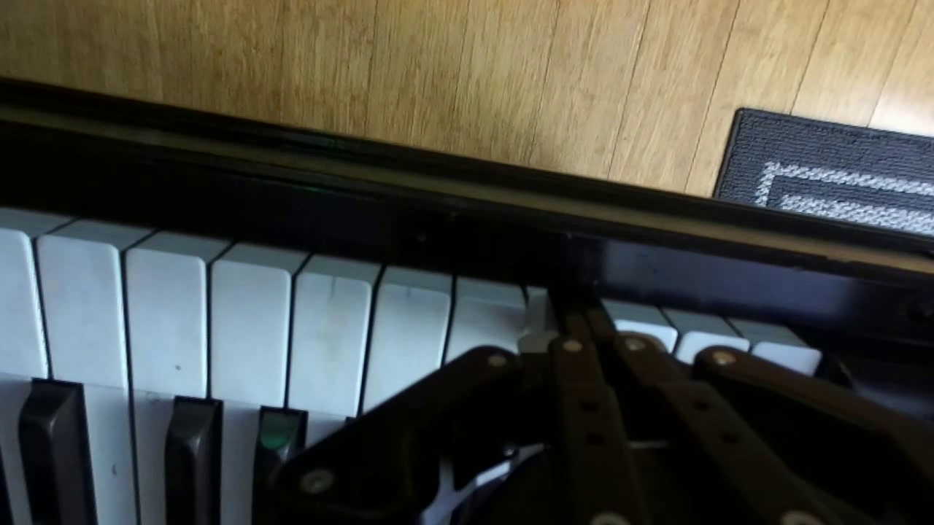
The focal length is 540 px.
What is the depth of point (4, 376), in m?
0.164
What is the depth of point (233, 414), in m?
0.172
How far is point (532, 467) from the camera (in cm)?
9.2
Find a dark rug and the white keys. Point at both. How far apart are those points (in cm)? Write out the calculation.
Dark rug: pixel (839, 161), depth ~ 89.0 cm
White keys: pixel (332, 336), depth ~ 16.3 cm
Gap in the image plane ~ 68.4 cm
Depth gap = 89.0 - 16.3 = 72.7 cm
Total distance = sqrt(gap in the image plane**2 + depth gap**2) = sqrt(68.4**2 + 72.7**2) = 99.8 cm
